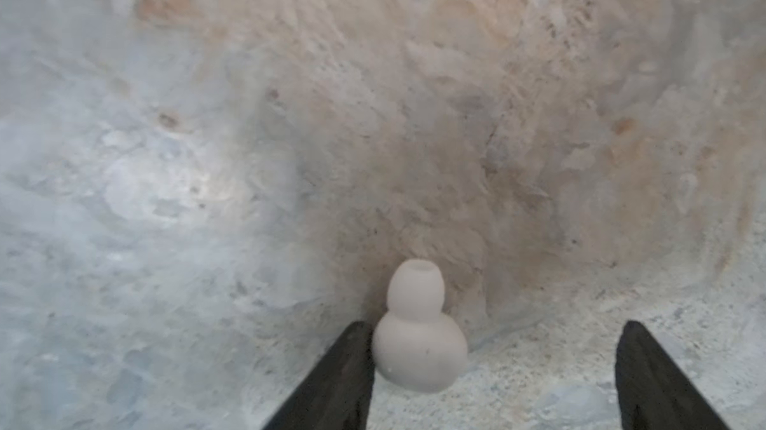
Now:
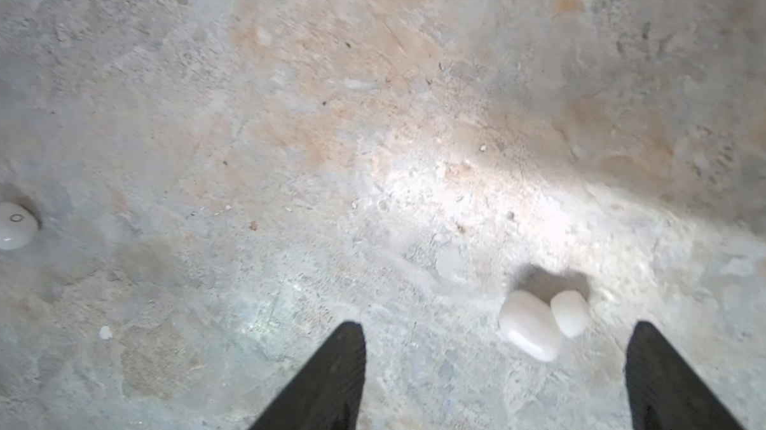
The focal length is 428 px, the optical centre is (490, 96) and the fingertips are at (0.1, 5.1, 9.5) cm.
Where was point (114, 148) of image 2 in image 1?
out of view
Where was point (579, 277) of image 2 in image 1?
[383, 190]
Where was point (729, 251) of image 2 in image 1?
[572, 140]
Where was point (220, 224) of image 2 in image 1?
out of view
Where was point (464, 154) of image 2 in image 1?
out of view
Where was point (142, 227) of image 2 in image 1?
out of view
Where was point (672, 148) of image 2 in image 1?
out of view
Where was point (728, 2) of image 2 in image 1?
out of view
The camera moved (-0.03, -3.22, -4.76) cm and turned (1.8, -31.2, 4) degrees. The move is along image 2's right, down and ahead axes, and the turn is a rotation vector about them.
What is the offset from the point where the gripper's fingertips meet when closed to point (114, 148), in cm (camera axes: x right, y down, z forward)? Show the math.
Match in image 1: out of view, so can't triangulate
Depth ≈ 17.6 cm
Right of the camera ≈ -15.5 cm
Down from the camera ≈ 1.9 cm
Offset = (right, down, depth) − fingertips = (-15.5, 1.9, 17.6) − (0.1, 5.1, 9.5) = (-15.6, -3.2, 8.1) cm
Between the fingers? no
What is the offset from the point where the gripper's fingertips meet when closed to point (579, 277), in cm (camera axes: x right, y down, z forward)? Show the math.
Match in image 1: (383, 190)
Lens distortion: small, but non-square pixels can throw off triangulation
Depth ≈ 13.5 cm
Right of the camera ≈ 2.8 cm
Down from the camera ≈ 5.3 cm
Offset = (right, down, depth) − fingertips = (2.8, 5.3, 13.5) − (0.1, 5.1, 9.5) = (2.7, 0.2, 4.0) cm
Between the fingers? no
